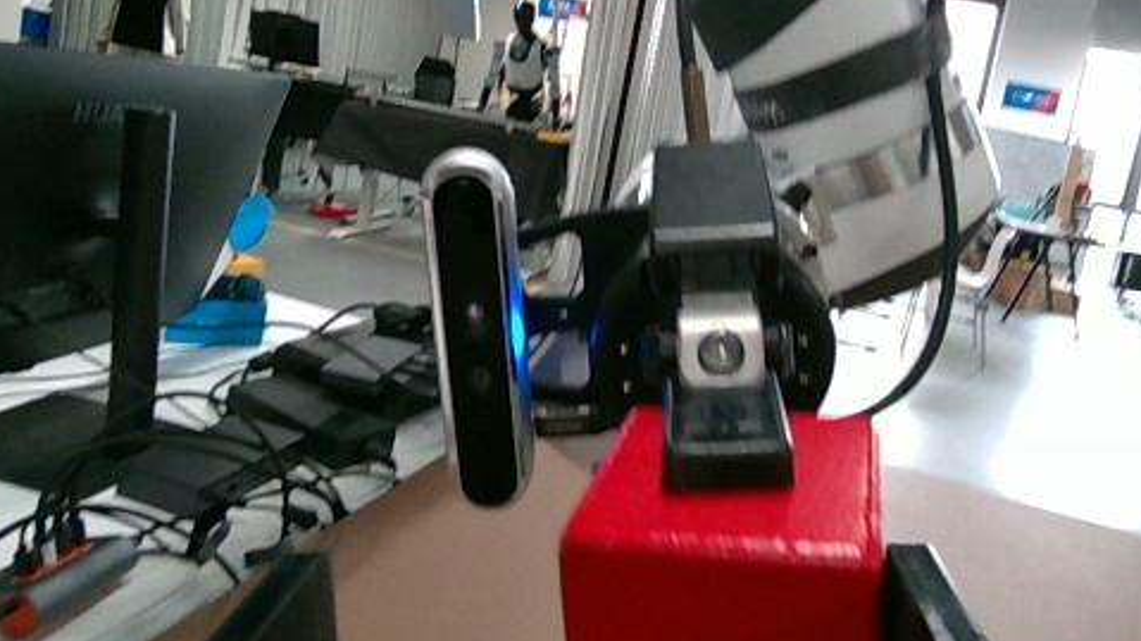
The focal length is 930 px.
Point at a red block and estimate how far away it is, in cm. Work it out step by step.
Location: (722, 611)
Opposite edges: (563, 592), (880, 592)
Span in the image = 880 - 563 = 317 px
Real span ≈ 5.2 cm
Depth = focal length × real span / span in the image = 930 × 5.2 / 317 = 15.3 cm
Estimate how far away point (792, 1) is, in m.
0.364
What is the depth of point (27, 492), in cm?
77.7
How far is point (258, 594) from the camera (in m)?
0.133
